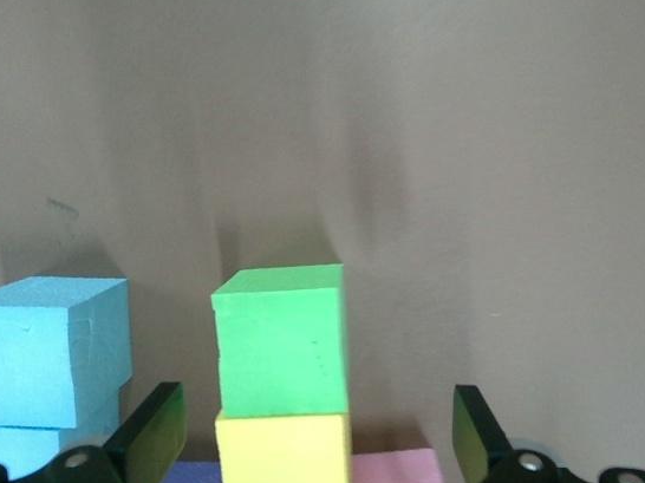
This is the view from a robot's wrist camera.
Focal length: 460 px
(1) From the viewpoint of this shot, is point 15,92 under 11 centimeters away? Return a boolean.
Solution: False
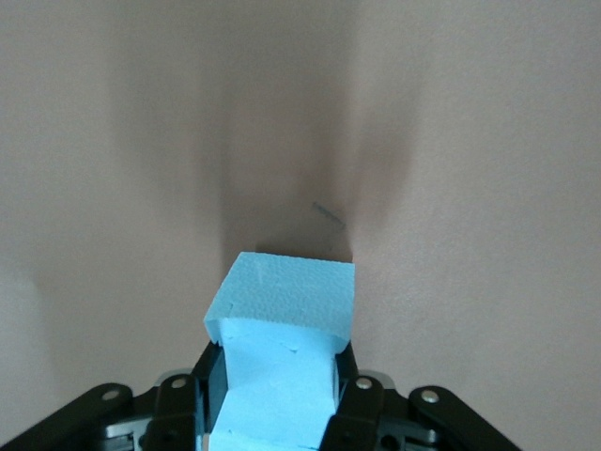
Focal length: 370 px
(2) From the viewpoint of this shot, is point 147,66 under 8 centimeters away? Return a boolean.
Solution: False
